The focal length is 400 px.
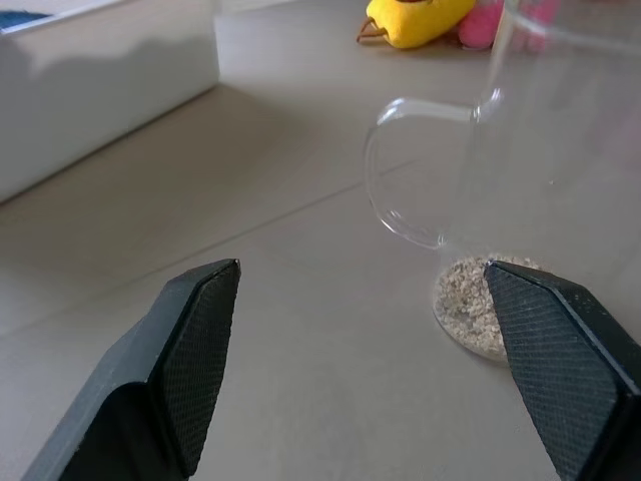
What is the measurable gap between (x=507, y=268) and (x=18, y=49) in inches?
9.90

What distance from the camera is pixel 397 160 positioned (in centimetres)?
26.3

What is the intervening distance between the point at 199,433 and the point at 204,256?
14.5cm

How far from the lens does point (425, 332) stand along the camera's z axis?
0.174m

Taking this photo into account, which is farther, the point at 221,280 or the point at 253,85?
the point at 253,85

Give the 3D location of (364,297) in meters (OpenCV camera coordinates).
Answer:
(0.020, 0.025, 0.188)

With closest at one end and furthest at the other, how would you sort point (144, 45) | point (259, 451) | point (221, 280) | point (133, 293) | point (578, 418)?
point (578, 418) < point (221, 280) < point (259, 451) < point (133, 293) < point (144, 45)

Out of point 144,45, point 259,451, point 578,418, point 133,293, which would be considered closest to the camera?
point 578,418

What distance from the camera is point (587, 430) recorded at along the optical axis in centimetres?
6.4

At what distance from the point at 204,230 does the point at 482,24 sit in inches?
13.68

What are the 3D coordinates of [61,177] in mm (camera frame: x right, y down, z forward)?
(-169, -43, 256)

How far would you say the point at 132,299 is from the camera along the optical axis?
0.621 feet

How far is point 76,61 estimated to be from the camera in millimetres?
230

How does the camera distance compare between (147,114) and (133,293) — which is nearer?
(133,293)

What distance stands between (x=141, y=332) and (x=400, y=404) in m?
0.115

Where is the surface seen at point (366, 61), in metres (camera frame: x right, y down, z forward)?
(0.043, -0.177, 0.385)

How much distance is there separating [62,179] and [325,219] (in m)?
0.174

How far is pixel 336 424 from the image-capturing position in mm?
146

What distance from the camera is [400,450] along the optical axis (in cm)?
14.0

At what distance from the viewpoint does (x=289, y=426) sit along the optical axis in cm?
14.5

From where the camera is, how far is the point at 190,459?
0.068m

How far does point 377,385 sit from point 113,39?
25.3cm

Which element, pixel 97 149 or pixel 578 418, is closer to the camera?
pixel 578 418
